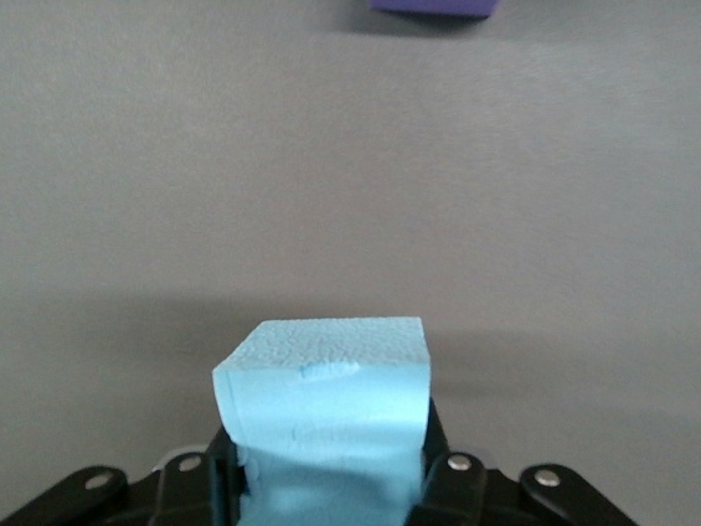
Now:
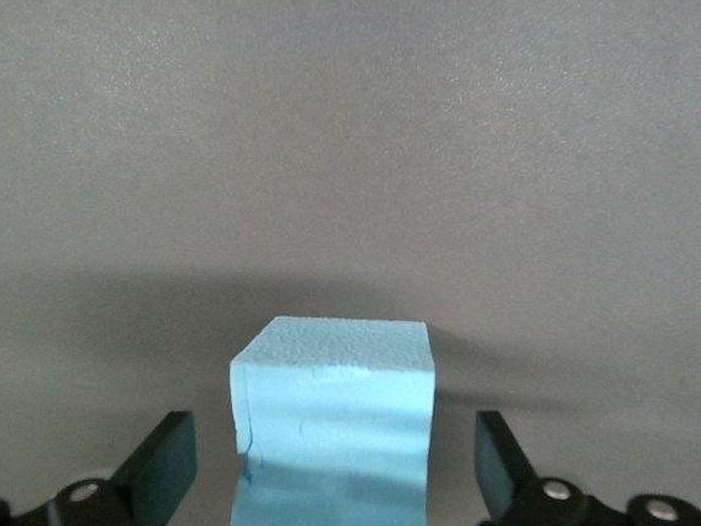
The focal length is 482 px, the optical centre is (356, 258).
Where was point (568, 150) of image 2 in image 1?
[538, 164]
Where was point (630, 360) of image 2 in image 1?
[591, 319]
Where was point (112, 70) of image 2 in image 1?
[199, 115]
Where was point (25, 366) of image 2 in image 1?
[135, 338]
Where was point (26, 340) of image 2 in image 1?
[136, 318]
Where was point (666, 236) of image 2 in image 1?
[614, 225]
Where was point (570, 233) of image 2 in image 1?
[542, 225]
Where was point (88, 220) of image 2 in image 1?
[183, 226]
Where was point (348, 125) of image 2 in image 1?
[374, 151]
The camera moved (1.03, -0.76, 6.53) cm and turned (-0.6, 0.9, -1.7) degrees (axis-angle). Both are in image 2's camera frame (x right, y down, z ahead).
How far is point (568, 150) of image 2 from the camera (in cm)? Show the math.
Same point in image 1: (538, 164)
Lens distortion: small
Without the rotation = (538, 164) rotated by (0.6, -0.9, 1.7) degrees = (533, 165)
Disparity in x = 533 - 568 = -35 px
Pixels from centre = 533 - 356 = 177 px
Depth = (focal length * move right - pixels from centre * move ahead) / disparity = (482 * 1.03 - 177 * 6.53) / (-35) = (496.46 - 1155.81) / (-35) = -659.35 / (-35) = 18.8 cm
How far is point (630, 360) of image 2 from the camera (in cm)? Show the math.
Same point in image 1: (591, 319)
Lens distortion: small
Without the rotation = (591, 319) rotated by (0.6, -0.9, 1.7) degrees = (580, 320)
Disparity in x = 580 - 630 = -50 px
Pixels from centre = 580 - 356 = 224 px
Depth = (focal length * move right - pixels from centre * move ahead) / disparity = (482 * 1.03 - 224 * 6.53) / (-50) = (496.46 - 1462.72) / (-50) = -966.26 / (-50) = 19.3 cm
